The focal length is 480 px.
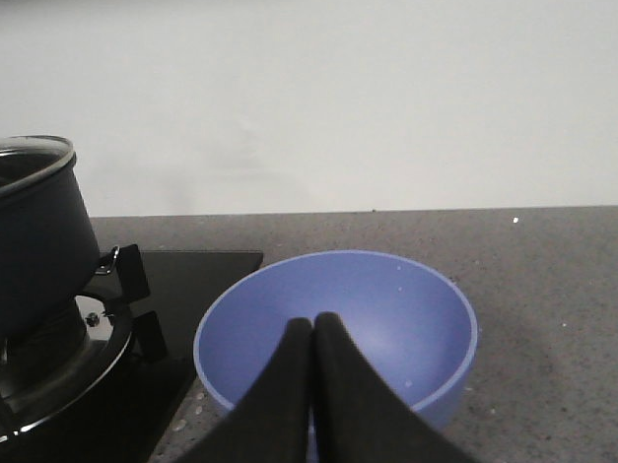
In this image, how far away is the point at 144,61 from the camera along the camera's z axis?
1.751ft

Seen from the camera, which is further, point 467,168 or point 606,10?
point 467,168

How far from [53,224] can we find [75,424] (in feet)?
0.409

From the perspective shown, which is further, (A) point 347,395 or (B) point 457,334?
(B) point 457,334

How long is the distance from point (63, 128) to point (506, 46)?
1.653 feet

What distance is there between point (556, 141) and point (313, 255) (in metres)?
0.333

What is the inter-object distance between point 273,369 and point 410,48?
0.464 m

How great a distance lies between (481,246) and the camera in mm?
455

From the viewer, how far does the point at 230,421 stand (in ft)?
0.238

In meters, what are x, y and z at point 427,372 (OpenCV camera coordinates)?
(0.069, 0.082, 0.283)

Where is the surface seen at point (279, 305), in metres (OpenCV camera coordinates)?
(-0.020, 0.050, 0.324)

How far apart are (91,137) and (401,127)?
367mm

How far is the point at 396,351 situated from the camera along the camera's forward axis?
31.4 cm

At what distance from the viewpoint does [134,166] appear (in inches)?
23.35

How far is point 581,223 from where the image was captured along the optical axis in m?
0.473

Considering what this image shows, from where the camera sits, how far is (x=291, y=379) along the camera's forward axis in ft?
0.275

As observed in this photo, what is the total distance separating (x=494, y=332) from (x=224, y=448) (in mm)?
318

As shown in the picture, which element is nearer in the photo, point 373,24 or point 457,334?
point 457,334

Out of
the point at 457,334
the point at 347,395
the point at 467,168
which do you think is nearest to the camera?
the point at 347,395

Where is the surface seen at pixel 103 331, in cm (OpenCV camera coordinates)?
(-15.7, 7.6, 37.5)

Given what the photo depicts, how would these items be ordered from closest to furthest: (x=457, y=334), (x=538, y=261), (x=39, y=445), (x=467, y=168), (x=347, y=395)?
1. (x=347, y=395)
2. (x=457, y=334)
3. (x=39, y=445)
4. (x=538, y=261)
5. (x=467, y=168)

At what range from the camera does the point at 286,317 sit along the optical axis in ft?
1.075

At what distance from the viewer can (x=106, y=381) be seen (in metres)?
0.335
